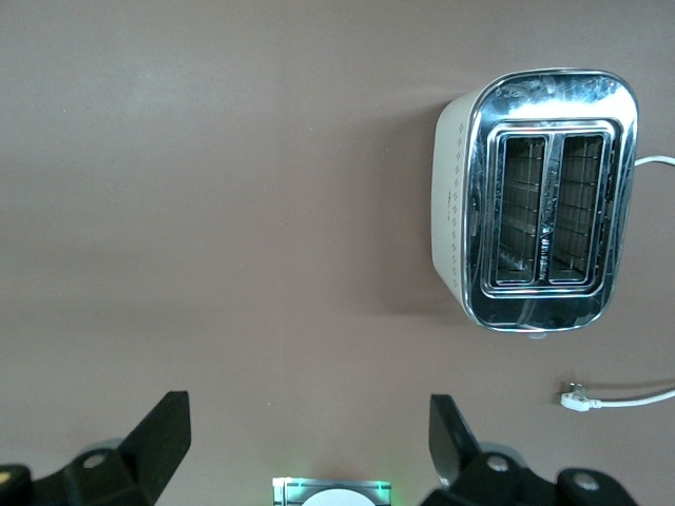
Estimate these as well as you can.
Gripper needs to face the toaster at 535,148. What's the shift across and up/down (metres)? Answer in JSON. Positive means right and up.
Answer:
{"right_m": 0.198, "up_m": 0.134}
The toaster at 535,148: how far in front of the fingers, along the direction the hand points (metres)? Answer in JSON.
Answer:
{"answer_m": 0.236}
